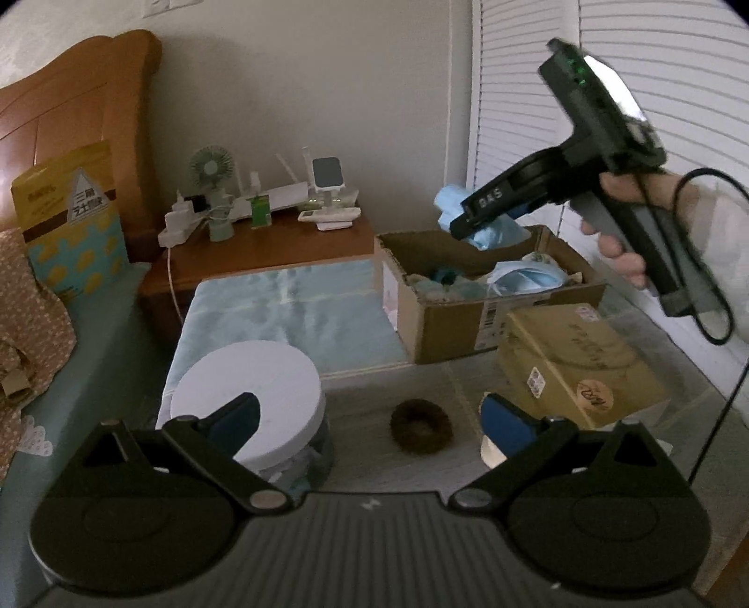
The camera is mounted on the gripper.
Does a 2 cm opening suffice to grasp the dark brown roll across its width? Format: JSON
Answer:
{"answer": false}
Compute the depth of the wooden nightstand in camera coordinates. (in centimetres) Format: JSON
Answer:
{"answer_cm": 67.1}
I want to know how far the cardboard box seen at (565, 364) is from the camera. (in centimetres) Format: JSON
Answer:
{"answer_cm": 21.8}
